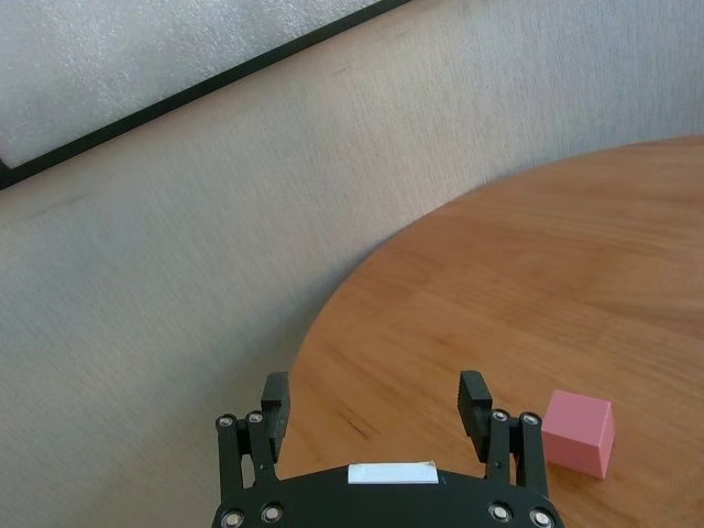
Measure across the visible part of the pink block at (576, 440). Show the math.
Real size ≈ 4.3 cm
Edge pixels: (570, 469), (586, 396)
Size in the image = √((586 − 570)² + (469 − 396)²) = 75 px
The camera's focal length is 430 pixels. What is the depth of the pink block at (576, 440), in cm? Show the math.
Depth = focal length × real size ÷ size in the image = 430 × 4.3 ÷ 75 = 24.7 cm
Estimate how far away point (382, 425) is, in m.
0.322
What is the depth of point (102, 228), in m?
0.441
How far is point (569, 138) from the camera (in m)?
0.609
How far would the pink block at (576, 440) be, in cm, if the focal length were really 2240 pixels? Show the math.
Depth = focal length × real size ÷ size in the image = 2240 × 4.3 ÷ 75 = 128.4 cm
